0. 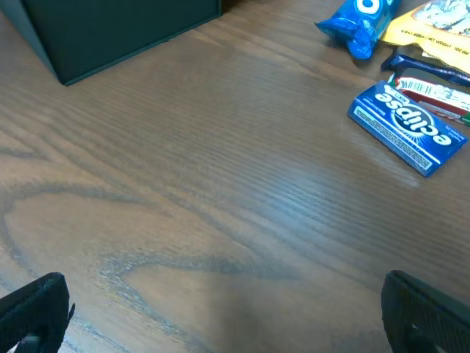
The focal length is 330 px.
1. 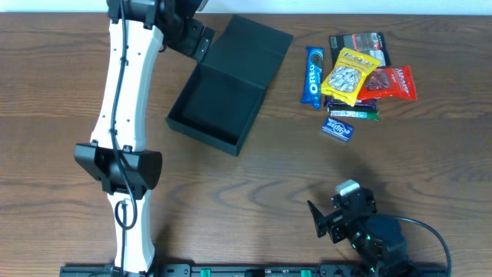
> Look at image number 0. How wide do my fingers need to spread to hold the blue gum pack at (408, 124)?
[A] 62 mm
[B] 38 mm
[B]
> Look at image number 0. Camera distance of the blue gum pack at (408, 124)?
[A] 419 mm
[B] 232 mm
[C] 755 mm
[B]
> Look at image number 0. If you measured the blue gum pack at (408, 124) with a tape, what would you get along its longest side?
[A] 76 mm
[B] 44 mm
[A]
